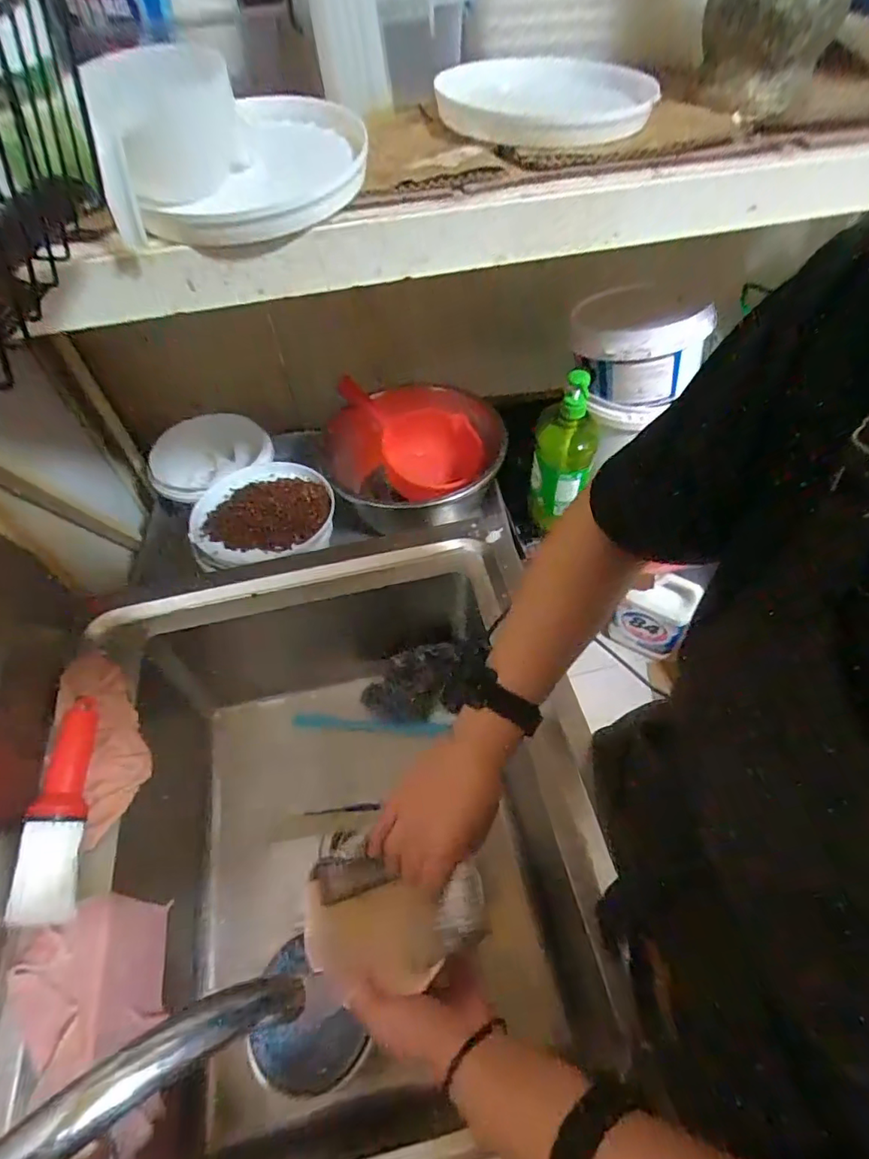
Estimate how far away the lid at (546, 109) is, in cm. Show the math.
Opposite edges: (434, 91), (660, 99)
Physical span ≈ 22.1 cm
Span in pixels = √((660 − 434)² + (99 − 91)²) = 226 px
Focal length ≈ 540 px
Depth = focal length × physical span ÷ span in pixels = 540 × 22.1 ÷ 226 = 52.8 cm
